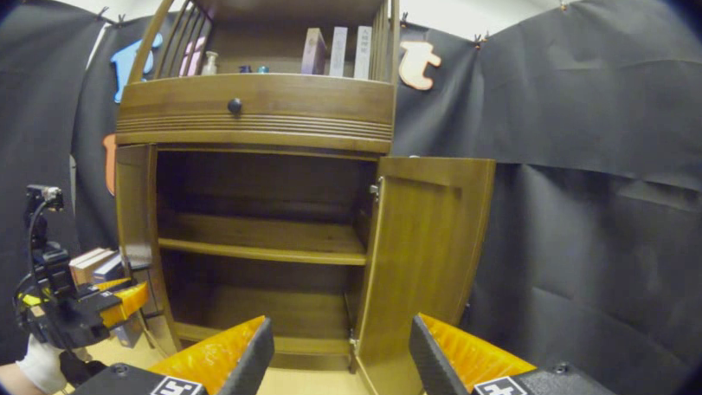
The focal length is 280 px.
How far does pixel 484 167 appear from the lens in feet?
0.665

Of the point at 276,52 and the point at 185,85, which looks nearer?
the point at 185,85

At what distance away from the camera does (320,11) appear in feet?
2.254

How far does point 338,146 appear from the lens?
46.5 cm

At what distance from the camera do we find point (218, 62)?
0.736 m

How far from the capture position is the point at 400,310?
35.7 centimetres

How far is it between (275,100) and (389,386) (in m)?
0.597

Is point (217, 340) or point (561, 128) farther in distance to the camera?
point (561, 128)

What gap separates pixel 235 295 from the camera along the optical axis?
2.538 feet

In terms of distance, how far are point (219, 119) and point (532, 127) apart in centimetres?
93.5

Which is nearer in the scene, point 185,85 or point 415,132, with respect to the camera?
point 185,85

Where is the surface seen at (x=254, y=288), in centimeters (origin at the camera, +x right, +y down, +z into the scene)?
(-32.6, 34.7, 84.2)

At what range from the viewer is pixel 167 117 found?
41.4cm

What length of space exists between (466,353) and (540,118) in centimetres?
95.6

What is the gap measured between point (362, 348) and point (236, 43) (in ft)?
3.522

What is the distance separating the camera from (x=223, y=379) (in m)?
0.075

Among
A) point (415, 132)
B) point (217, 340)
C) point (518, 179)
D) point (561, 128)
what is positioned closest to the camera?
point (217, 340)

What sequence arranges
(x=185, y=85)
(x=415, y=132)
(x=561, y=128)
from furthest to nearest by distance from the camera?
(x=415, y=132) > (x=561, y=128) > (x=185, y=85)

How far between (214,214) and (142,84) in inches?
19.70

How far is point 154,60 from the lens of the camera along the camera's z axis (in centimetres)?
71.6

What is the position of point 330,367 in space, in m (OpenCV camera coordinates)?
(-0.049, 0.493, 0.582)

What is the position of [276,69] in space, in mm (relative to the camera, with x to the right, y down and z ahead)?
(-233, -470, 780)

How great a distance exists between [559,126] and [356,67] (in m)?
0.652
